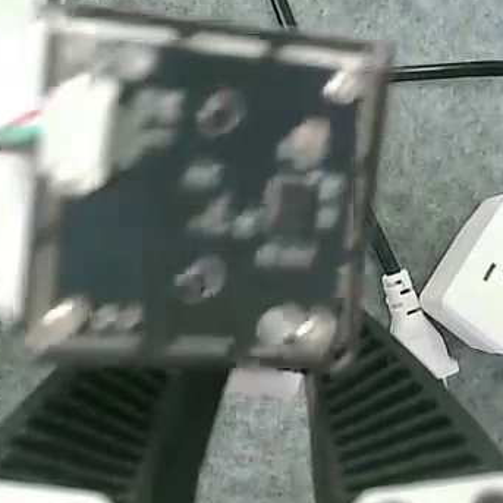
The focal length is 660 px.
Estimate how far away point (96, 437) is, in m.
0.086
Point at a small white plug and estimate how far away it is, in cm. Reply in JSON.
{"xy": [411, 327], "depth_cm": 22.6}
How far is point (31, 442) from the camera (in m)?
0.083
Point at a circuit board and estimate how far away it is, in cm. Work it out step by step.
Location: (216, 252)
Endpoints: (194, 363), (220, 25)
Size in pixels = sqrt((220 - 194)^2 + (363 - 25)^2) = 339 px
Physical size ≈ 3.7 cm
Depth = focal length * physical size / size in pixels = 660 * 3.7 / 339 = 7.2 cm
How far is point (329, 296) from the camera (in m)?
0.074
